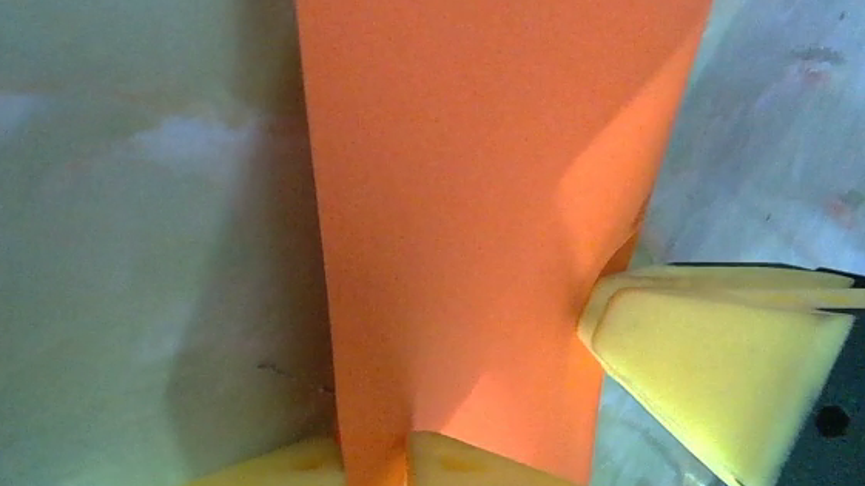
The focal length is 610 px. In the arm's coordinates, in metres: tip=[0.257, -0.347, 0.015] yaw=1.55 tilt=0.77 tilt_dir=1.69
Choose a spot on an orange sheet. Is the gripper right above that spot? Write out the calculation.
Orange sheet: at (501, 17)
Spot straight below the gripper: (380, 423)
Gap right in the picture ≈ 0.023 m
Gap up in the picture ≈ 0.058 m
Picture right, in the arm's axes = (cos(yaw), sin(yaw)) = (cos(1.55), sin(1.55)) = (0.021, 1.000)
Picture up, in the arm's axes = (-sin(yaw), cos(yaw)) = (-1.000, 0.021)
Move = gap right × picture right + gap up × picture up = 0.023 × (0.021, 1.000) + 0.058 × (-1.000, 0.021) = (-0.058, 0.024) m
Target = tip + move = (0.257, -0.347) + (-0.058, 0.024) = (0.199, -0.323) m
Distance to move = √((-0.058)² + 0.024²) = 0.063 m
Lined up (within 0.02 m)? 0.063 ≥ 0.02, so no
